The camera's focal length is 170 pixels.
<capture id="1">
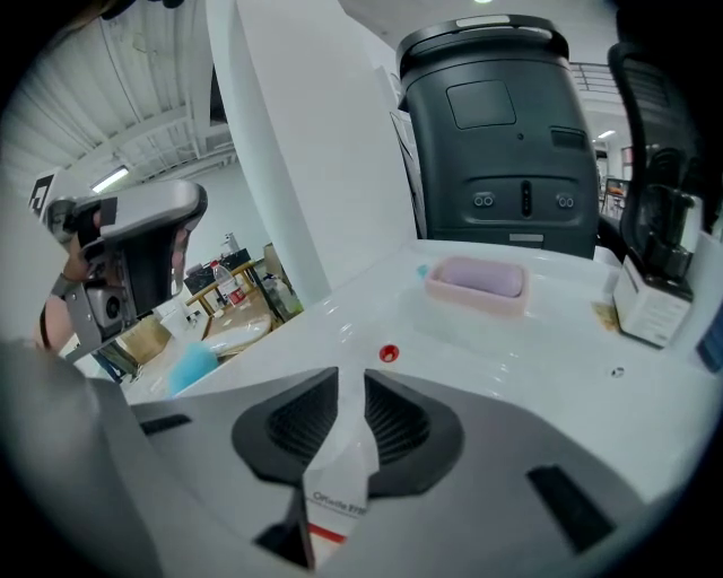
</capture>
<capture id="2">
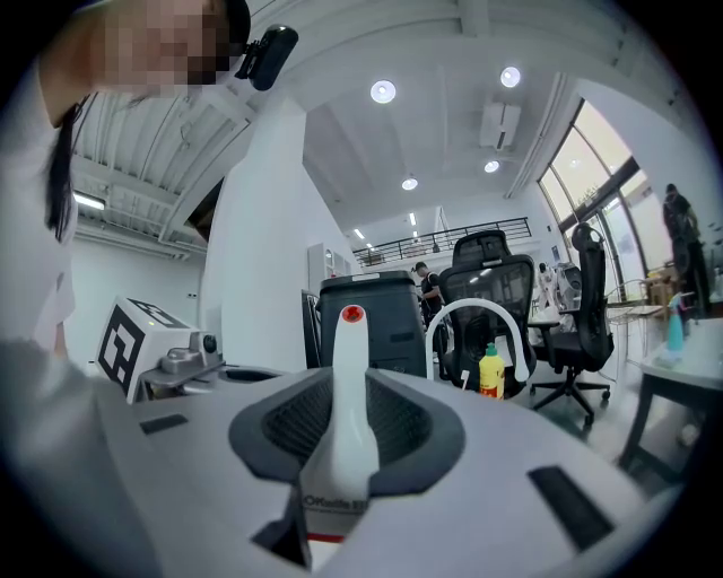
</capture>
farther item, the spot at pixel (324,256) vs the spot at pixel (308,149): The spot at pixel (308,149)
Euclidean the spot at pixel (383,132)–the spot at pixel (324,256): 375 centimeters
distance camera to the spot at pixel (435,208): 566 centimeters
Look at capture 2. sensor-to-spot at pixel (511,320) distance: 25 centimeters
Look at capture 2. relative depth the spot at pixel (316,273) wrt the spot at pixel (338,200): -338 centimeters
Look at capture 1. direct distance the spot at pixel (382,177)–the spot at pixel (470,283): 22 centimeters
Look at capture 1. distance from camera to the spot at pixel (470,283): 17 centimeters
